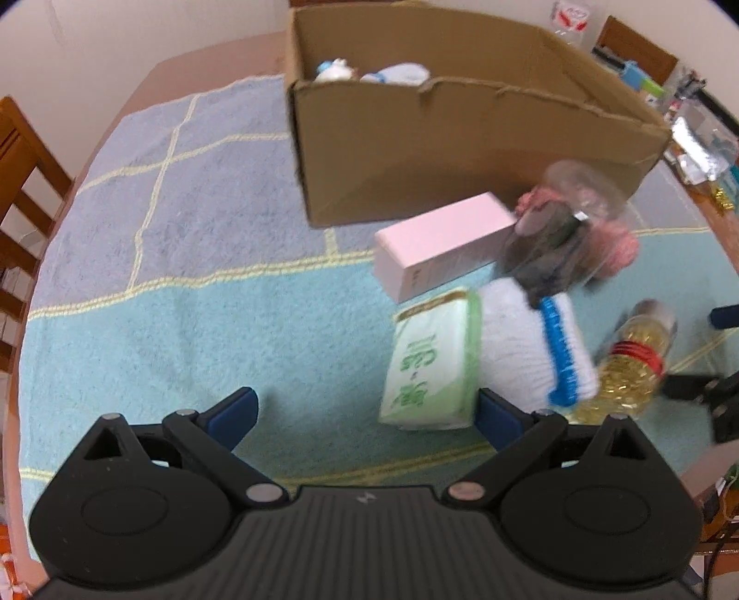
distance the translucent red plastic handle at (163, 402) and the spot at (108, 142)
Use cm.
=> Not visible.
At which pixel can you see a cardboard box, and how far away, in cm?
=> (462, 153), 17.9cm
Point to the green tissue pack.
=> (430, 365)
